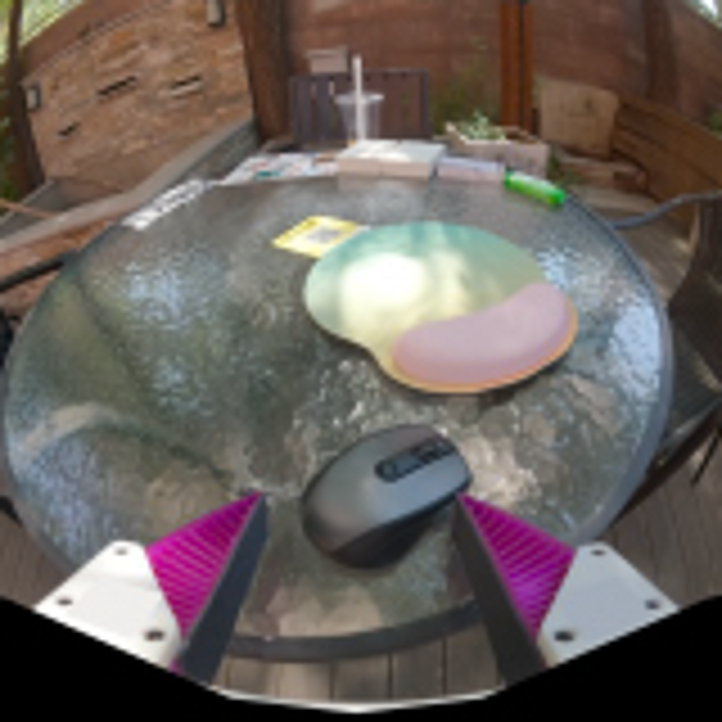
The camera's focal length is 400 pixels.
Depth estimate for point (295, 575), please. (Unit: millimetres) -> 181 millimetres
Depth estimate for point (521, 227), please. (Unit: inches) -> 16.8 inches
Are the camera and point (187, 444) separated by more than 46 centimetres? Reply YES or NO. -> NO
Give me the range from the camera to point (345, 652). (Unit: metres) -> 0.150 metres
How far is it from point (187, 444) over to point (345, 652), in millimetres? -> 167 millimetres
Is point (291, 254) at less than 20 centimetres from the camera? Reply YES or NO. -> NO
